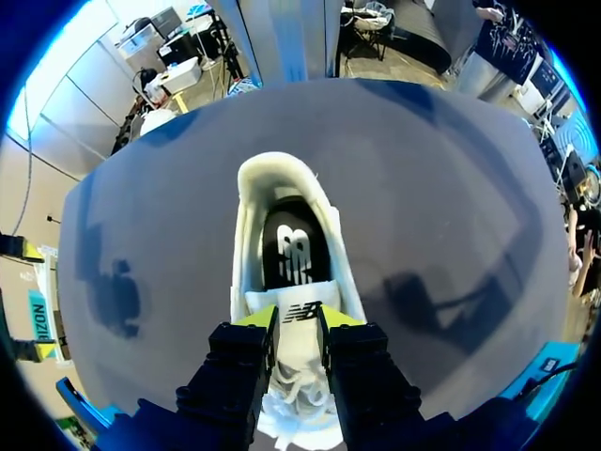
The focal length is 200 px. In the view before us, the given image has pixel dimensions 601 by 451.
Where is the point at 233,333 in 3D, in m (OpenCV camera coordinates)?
(-0.031, 0.048, 0.080)

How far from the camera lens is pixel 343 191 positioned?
0.22 m

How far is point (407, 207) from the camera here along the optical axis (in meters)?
0.21

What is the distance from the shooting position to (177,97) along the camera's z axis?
143.1 centimetres

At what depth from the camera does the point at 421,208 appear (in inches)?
8.28

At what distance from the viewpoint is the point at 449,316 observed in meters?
0.18

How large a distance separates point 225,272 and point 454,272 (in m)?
0.28

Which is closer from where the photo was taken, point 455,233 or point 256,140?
point 455,233

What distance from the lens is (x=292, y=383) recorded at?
0.11 m

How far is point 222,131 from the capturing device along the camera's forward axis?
263mm

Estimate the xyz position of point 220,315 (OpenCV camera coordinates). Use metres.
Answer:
(-0.092, 0.099, 0.203)

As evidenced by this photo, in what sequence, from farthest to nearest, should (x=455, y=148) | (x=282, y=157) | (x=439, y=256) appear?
(x=455, y=148), (x=439, y=256), (x=282, y=157)

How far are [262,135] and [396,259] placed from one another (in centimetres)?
23.5

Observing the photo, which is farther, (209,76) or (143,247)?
(209,76)

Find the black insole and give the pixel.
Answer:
[293, 246]

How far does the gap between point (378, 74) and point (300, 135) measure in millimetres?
1751

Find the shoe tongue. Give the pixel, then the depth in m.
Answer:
[302, 313], 0.112 m

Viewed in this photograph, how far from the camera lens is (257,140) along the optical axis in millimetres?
251

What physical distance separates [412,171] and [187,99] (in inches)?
82.00
